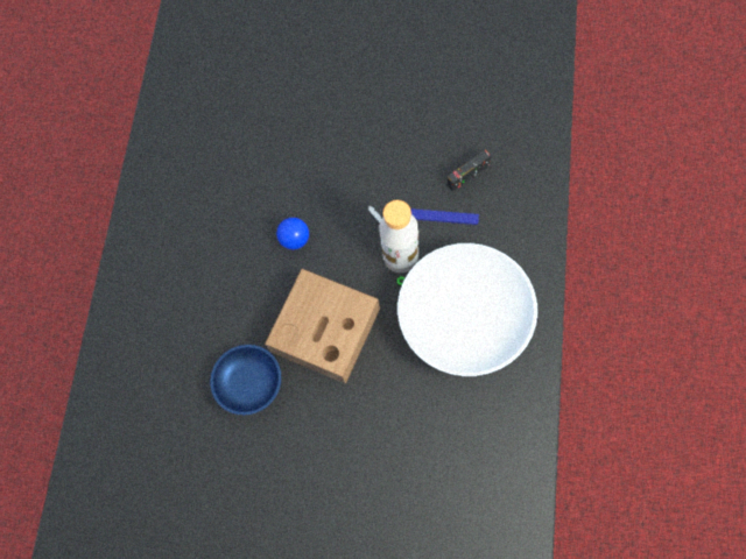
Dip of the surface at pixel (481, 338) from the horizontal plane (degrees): 3
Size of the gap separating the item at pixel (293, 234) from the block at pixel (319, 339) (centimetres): 4
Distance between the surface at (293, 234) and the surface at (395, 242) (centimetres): 15
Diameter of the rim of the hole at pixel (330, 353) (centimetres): 2
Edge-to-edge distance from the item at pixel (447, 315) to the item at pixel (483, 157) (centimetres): 9
